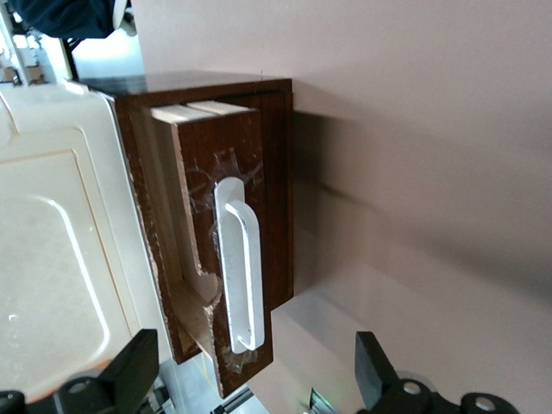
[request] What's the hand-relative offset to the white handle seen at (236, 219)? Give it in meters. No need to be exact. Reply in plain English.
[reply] 0.03 m to the left, 0.02 m up and 0.15 m forward from the fingertips.
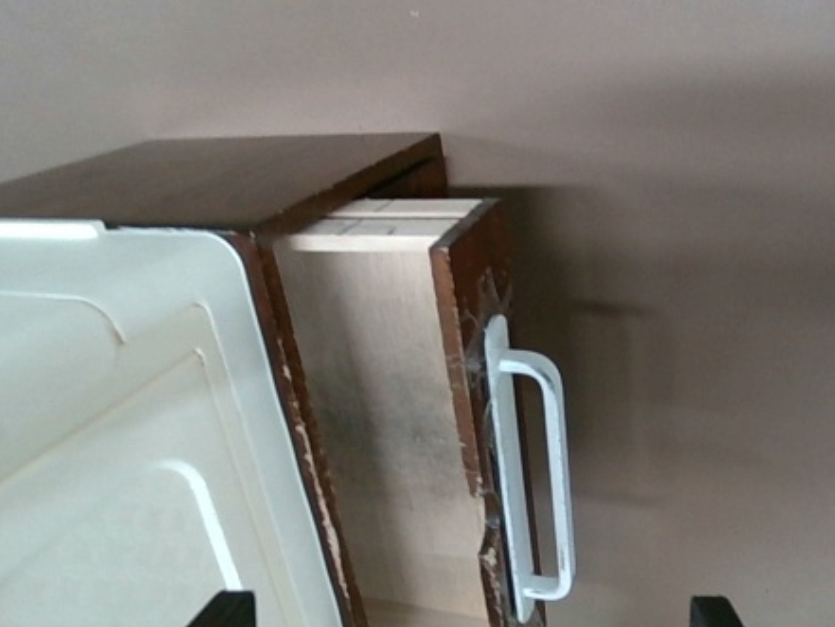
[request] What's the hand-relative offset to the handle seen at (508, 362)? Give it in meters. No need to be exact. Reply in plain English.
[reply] 0.01 m to the right, 0.00 m up and 0.23 m forward from the fingertips.
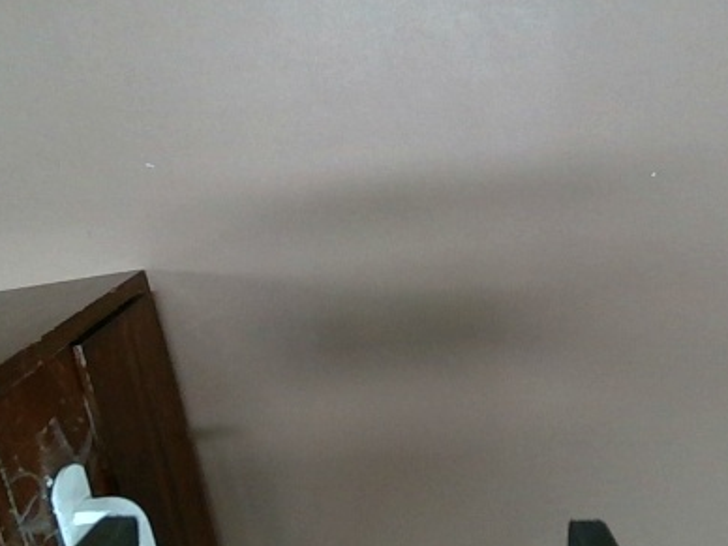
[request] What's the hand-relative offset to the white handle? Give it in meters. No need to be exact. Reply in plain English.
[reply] 0.15 m to the left, 0.10 m down and 0.18 m forward from the fingertips.
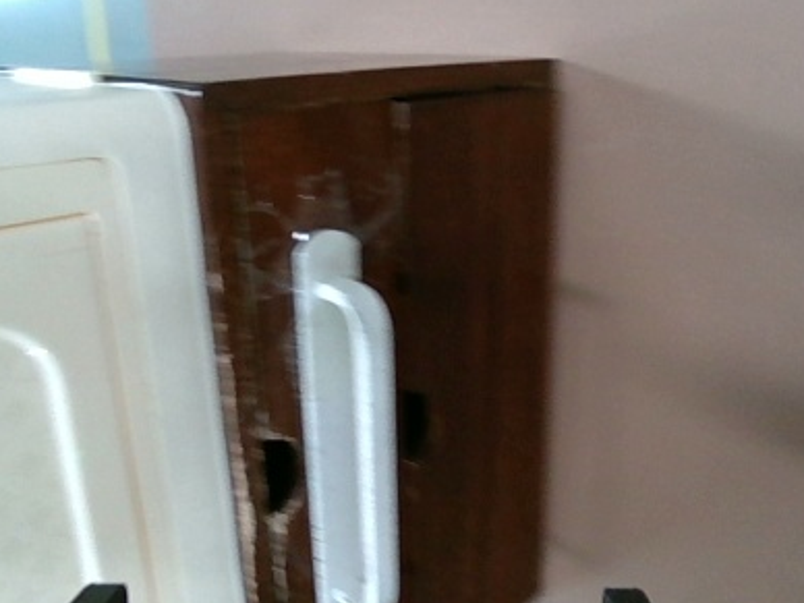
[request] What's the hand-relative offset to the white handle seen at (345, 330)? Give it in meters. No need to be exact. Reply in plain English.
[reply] 0.02 m to the left, 0.01 m up and 0.19 m forward from the fingertips.
